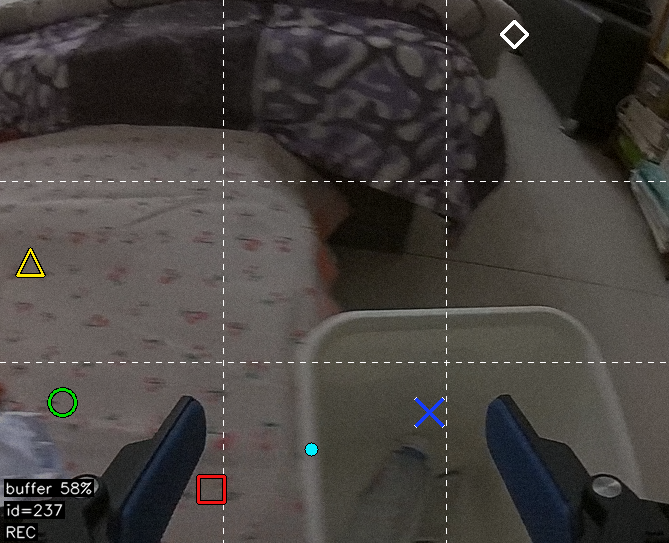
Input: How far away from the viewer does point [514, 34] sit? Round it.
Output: About 50 cm
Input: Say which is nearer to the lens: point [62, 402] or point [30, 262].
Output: Point [62, 402]
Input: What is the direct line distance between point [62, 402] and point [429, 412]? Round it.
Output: About 33 cm
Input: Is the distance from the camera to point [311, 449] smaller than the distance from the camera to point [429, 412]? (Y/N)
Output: Y
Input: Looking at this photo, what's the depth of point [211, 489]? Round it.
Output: About 20 cm
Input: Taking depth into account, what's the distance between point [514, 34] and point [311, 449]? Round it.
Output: About 59 cm
